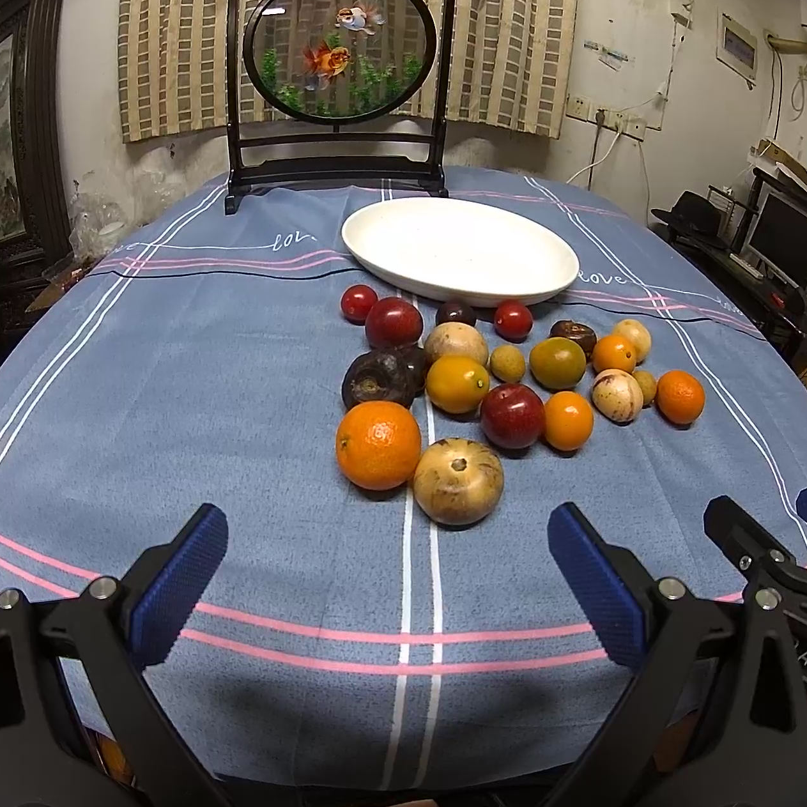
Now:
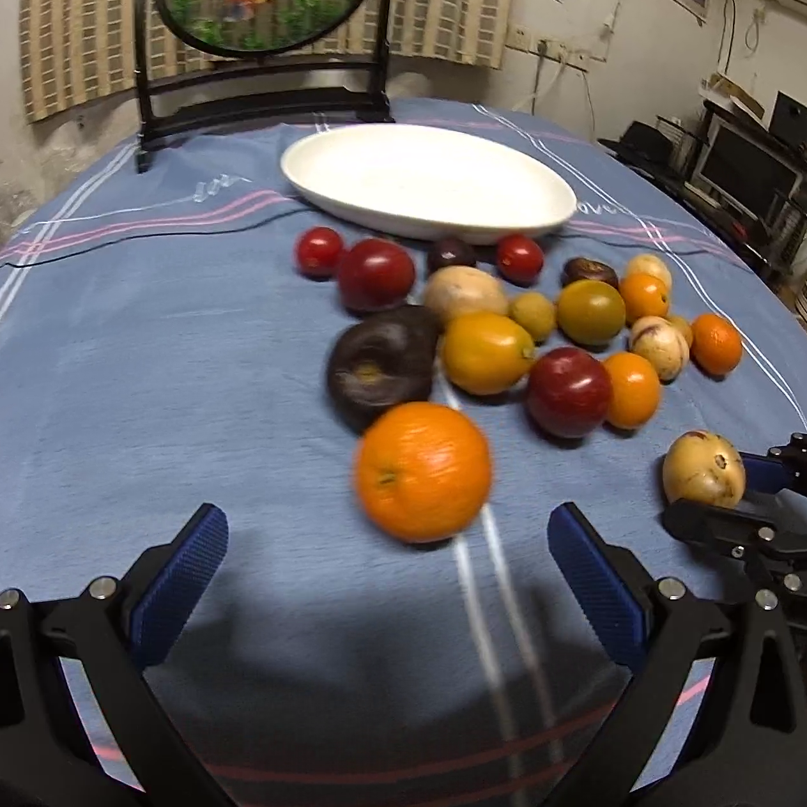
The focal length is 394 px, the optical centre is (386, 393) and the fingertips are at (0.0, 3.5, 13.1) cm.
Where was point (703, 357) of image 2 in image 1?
[665, 407]
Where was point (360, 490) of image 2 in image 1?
[336, 452]
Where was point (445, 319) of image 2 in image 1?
[434, 358]
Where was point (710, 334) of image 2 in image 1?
[672, 387]
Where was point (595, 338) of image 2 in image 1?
[558, 383]
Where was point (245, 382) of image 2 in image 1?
[290, 385]
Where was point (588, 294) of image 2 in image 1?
[554, 348]
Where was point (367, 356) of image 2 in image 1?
[369, 374]
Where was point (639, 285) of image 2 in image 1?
[610, 344]
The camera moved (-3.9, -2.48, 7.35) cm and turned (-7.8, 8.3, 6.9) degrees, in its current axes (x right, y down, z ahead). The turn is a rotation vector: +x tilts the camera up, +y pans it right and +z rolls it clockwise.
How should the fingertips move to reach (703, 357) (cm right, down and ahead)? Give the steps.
Match in image 1: (665, 407)
Lens distortion: too large to triangulate
Estimated depth ≈ 20.0 cm
Right of the camera ≈ 21.3 cm
Down from the camera ≈ -2.4 cm
Offset = (right, down, depth) − fingertips = (21.3, -2.4, 20.0) − (0.0, 3.5, 13.1) = (21.3, -5.9, 6.9) cm
Between the fingers? no
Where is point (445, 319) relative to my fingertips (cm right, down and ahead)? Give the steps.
Match in image 1: (434, 358)
Lens distortion: small
With the camera's turn undone = (434, 358) rotated by (7.8, -8.3, -6.9) degrees = (369, 301)
Disparity in x = 369 − 445 = -76 px
Pixels from centre = 369 − 386 = -17 px
Depth = (focal length × move right − pixels from centre × move ahead) ÷ disparity = (394 × (-3.9) − (-17) × 7.35) ÷ (-76) = (-1536.6 − (-124.95)) ÷ (-76) = -1411.65 ÷ (-76) = 18.6 cm
Right of the camera = (x − centre x) × depth ÷ focal length = (445 − 386) × 18.6 ÷ 394 = 2.8 cm
Down from the camera = (y − centre y) × depth ÷ focal length = (319 − 393) × 18.6 ÷ 394 = -3.5 cm
Offset = (right, down, depth) − fingertips = (2.8, -3.5, 18.6) − (0.0, 3.5, 13.1) = (2.8, -7.0, 5.5) cm
Between the fingers? no
